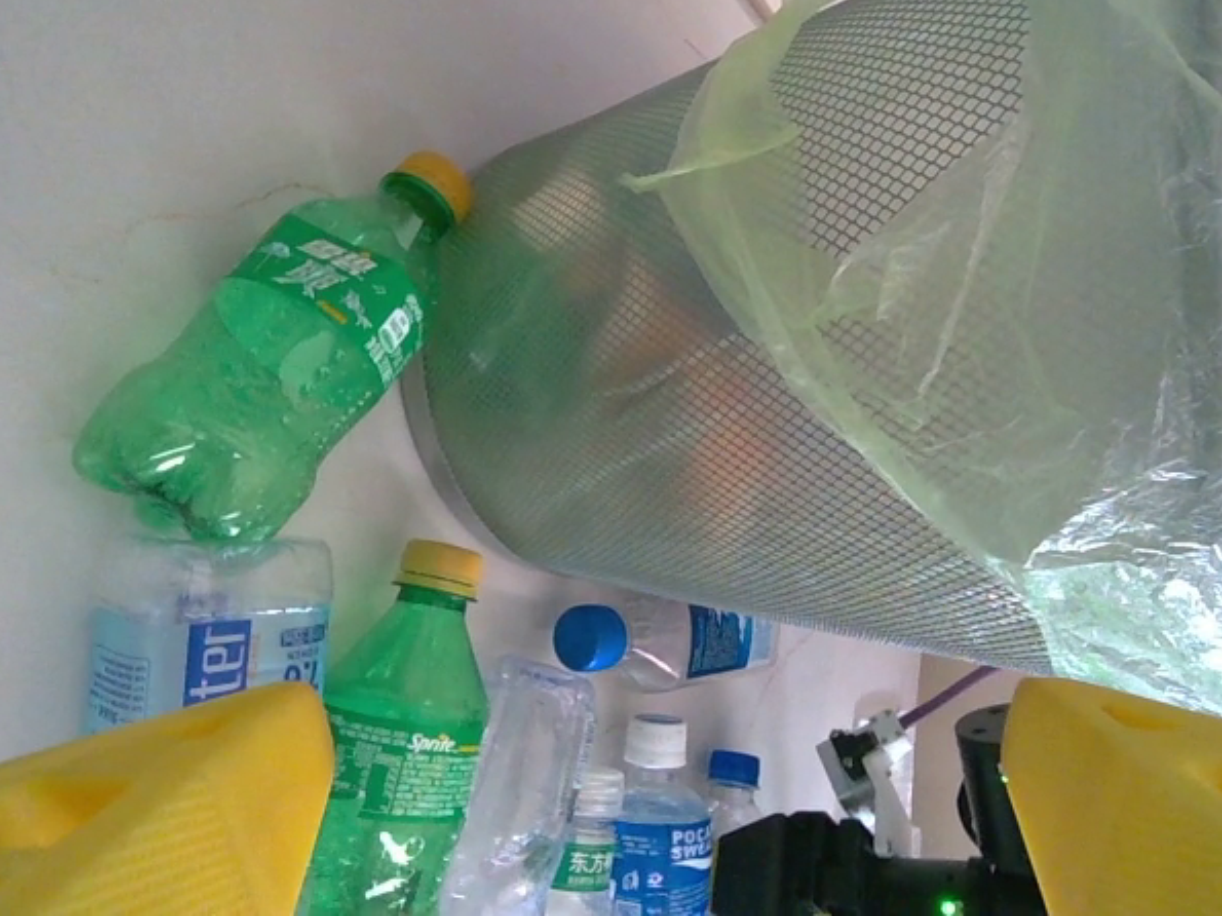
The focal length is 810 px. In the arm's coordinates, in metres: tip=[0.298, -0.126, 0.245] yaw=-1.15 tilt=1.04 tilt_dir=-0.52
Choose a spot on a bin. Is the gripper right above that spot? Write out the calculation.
Bin: pixel (816, 344)
Going straight down, the gripper lands at: (24, 590)
Gap right in the image ~ 0.099 m
Gap up in the image ~ 0.061 m
Image right, in the arm's axes = (cos(yaw), sin(yaw)) = (cos(-1.15), sin(-1.15)) = (0.408, -0.913)
Image up, in the arm's axes = (-sin(yaw), cos(yaw)) = (0.913, 0.408)
Move = gap right * image right + gap up * image up = 0.099 * (0.408, -0.913) + 0.061 * (0.913, 0.408) = (0.096, -0.065) m
Goal = tip + move = (0.298, -0.126) + (0.096, -0.065) = (0.394, -0.191) m
Length of the move = sqrt(0.096**2 + (-0.065)**2) = 0.116 m
Lined up (within 0.02 m)? 0.116 >= 0.02, so no
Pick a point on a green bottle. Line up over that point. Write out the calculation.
Green bottle: pixel (251, 372)
Going straight down, the gripper lands at: (24, 590)
Gap right in the image ~ 0.039 m
Gap up in the image ~ 0.062 m
Image right, in the arm's axes = (cos(yaw), sin(yaw)) = (cos(-1.15), sin(-1.15)) = (0.408, -0.913)
Image up, in the arm's axes = (-sin(yaw), cos(yaw)) = (0.913, 0.408)
Move = gap right * image right + gap up * image up = 0.039 * (0.408, -0.913) + 0.062 * (0.913, 0.408) = (0.073, -0.010) m
Goal = tip + move = (0.298, -0.126) + (0.073, -0.010) = (0.371, -0.136) m
Length of the move = sqrt(0.073**2 + (-0.010)**2) = 0.074 m
Lined up before the move (within 0.02 m)? 0.074 >= 0.02, so no
